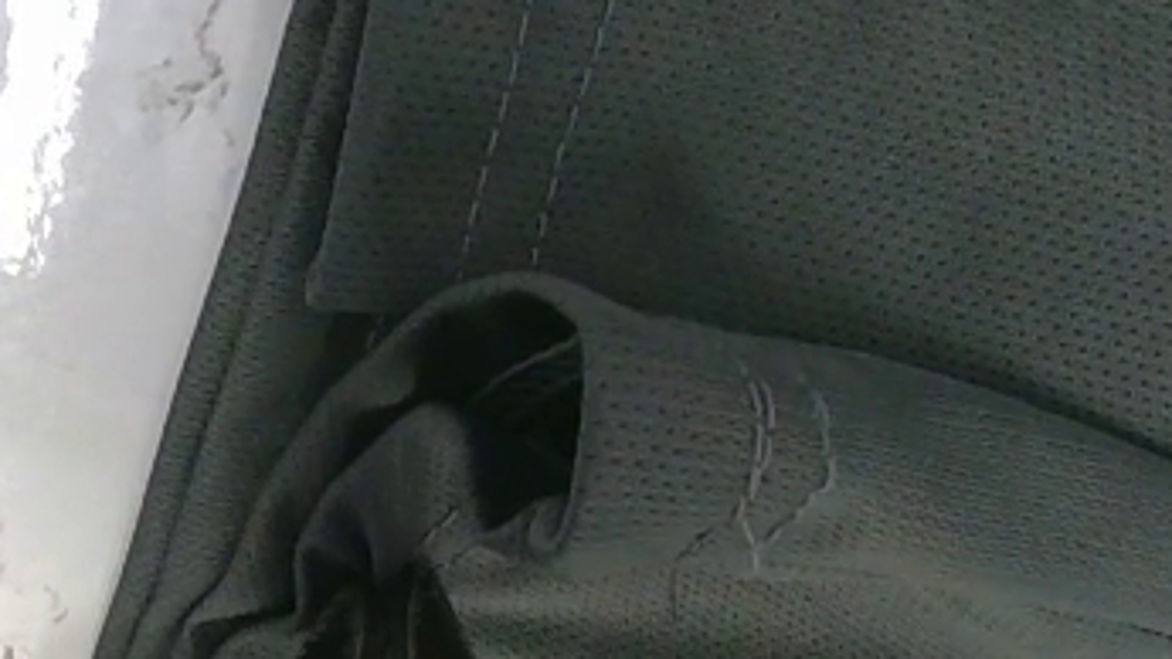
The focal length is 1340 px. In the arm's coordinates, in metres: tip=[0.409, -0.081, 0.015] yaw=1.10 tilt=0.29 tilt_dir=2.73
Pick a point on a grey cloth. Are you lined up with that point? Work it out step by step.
Grey cloth: at (925, 35)
Where the gripper would land: (385, 596)
Offset right in the picture ≈ 0.047 m
Offset up in the picture ≈ 0.063 m
Picture right, in the arm's axes = (cos(yaw), sin(yaw)) = (cos(1.10), sin(1.10)) = (0.454, 0.891)
Picture up, in the arm's axes = (-sin(yaw), cos(yaw)) = (-0.891, 0.454)
Move = offset right * picture right + offset up * picture up = 0.047 * (0.454, 0.891) + 0.063 * (-0.891, 0.454) = (-0.035, 0.070) m
Goal = tip + move = (0.409, -0.081) + (-0.035, 0.070) = (0.374, -0.011) m
Length of the move = sqrt((-0.035)^2 + 0.070^2) = 0.078 m
Lined up (within 0.02 m)? 0.078 >= 0.02, so no
